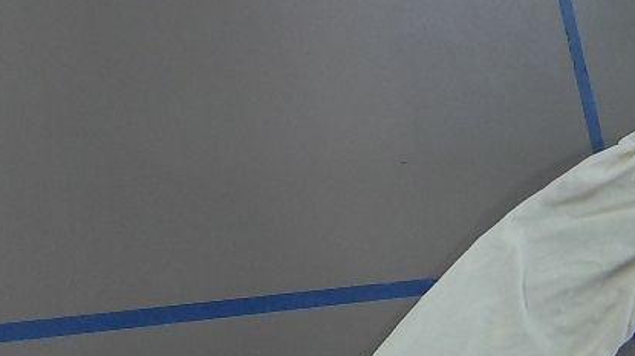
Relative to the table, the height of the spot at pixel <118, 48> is 0 millimetres.
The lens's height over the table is 412 millimetres.
